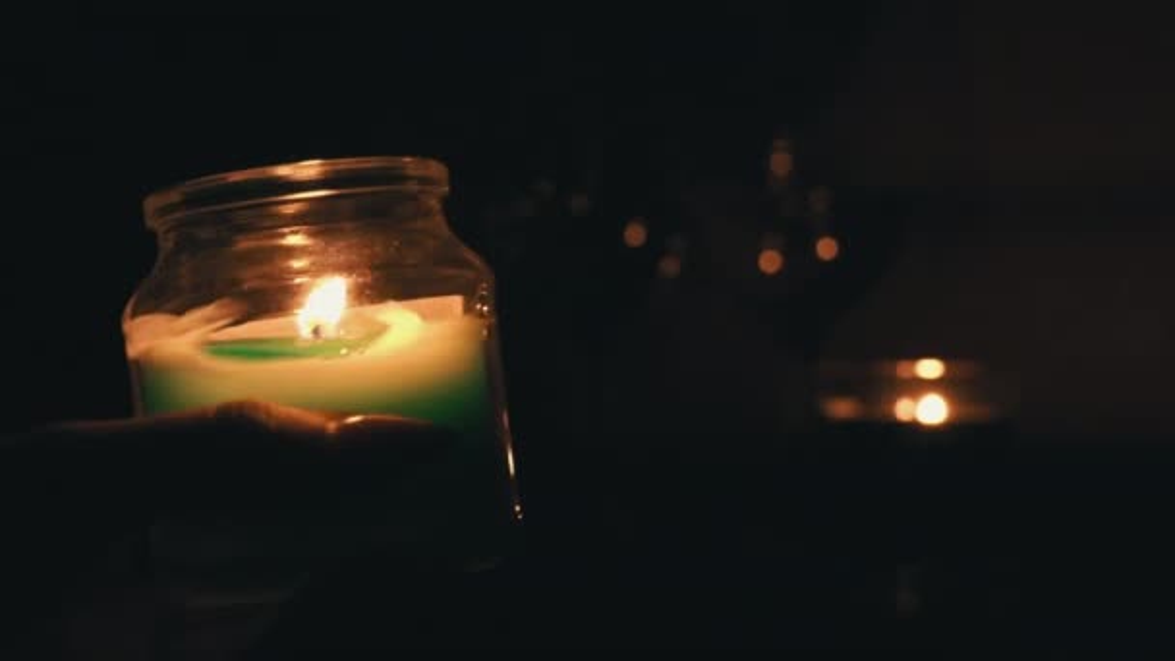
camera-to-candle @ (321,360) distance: 351 mm.
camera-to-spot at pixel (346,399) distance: 353 mm.
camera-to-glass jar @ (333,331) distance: 356 mm.
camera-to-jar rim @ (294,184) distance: 391 mm.
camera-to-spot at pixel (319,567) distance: 357 mm.
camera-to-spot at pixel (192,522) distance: 361 mm.
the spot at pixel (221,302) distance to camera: 375 mm.
